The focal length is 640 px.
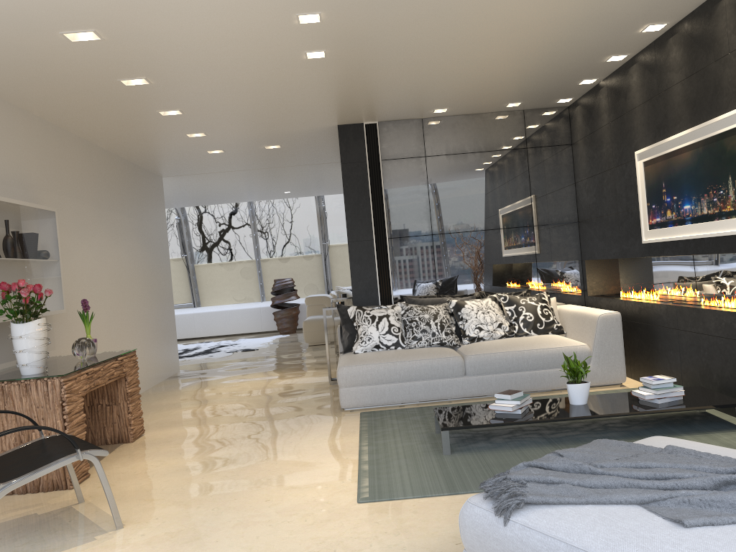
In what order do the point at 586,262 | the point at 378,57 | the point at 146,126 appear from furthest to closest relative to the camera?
the point at 586,262 → the point at 146,126 → the point at 378,57

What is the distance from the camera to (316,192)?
12.9 metres

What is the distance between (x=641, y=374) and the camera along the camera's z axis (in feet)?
19.3

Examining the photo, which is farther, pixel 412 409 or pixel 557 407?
pixel 412 409

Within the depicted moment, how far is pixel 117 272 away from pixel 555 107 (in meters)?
5.33

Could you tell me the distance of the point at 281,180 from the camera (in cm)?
1077

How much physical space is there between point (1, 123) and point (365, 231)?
3.61m

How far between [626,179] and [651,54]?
1.13 m

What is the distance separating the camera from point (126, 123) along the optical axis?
628cm

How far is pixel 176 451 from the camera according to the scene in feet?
16.1

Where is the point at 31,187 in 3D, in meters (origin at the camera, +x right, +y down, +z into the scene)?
(-2.91, -0.76, 5.53)

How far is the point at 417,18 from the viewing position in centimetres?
424

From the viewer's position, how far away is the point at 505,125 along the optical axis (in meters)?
7.15

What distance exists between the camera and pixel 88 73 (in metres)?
4.75

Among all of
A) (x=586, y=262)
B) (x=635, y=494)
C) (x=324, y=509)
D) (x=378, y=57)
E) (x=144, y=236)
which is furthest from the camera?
(x=144, y=236)

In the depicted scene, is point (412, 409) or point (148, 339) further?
point (148, 339)

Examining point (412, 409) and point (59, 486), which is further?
point (412, 409)

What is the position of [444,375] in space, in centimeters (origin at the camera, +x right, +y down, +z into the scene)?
(69, 90, 576)

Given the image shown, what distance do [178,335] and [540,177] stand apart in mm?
10078

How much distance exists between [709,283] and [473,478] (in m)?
2.98

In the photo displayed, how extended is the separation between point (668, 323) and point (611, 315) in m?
0.57

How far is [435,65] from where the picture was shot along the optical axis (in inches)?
207

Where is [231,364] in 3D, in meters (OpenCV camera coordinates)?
(-2.10, 1.36, 9.81)
